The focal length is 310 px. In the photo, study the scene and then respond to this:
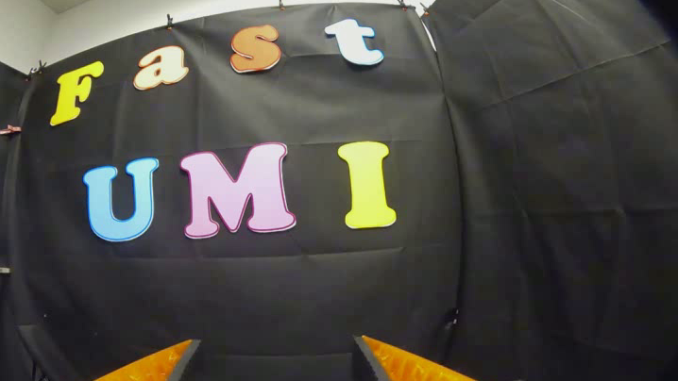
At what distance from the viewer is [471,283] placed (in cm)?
86.2

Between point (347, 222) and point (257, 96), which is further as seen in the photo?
point (257, 96)

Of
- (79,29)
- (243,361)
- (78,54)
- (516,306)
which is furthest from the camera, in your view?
(79,29)

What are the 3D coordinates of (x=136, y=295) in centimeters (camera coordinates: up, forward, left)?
(-40.1, 81.3, 66.5)

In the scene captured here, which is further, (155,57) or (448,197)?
(155,57)

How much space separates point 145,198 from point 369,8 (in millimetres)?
1327

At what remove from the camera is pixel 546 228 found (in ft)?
2.119

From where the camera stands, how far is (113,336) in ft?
2.558

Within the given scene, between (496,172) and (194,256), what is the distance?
95.5 cm

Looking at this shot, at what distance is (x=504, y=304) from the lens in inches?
29.25

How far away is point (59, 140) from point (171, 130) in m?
0.591

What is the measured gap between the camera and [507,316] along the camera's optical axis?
2.368 ft

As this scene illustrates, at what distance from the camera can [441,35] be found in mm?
1025

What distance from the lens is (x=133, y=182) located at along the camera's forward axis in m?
0.892

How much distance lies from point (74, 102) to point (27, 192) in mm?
523

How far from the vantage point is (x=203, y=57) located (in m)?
1.050

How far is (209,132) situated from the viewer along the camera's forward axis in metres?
0.957

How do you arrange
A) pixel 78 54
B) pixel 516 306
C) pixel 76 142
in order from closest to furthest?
pixel 516 306 < pixel 76 142 < pixel 78 54

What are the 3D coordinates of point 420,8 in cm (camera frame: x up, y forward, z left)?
(105.0, 126.1, -46.3)

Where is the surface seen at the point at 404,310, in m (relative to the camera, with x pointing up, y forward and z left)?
(-0.414, 0.873, -0.216)

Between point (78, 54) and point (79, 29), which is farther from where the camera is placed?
point (79, 29)

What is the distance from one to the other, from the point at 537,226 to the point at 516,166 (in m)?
0.196

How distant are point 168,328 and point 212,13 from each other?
5.196ft
